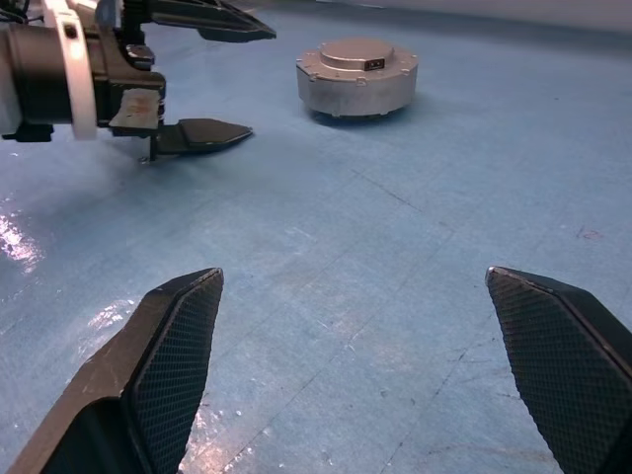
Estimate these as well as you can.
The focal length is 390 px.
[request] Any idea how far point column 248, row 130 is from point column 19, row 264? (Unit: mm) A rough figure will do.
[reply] 186 mm
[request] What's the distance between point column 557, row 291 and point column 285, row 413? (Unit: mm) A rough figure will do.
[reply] 109 mm
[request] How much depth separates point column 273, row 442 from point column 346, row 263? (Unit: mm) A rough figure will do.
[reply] 71 mm
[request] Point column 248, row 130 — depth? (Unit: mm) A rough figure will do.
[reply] 325 mm
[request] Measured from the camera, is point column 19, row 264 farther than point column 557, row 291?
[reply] yes
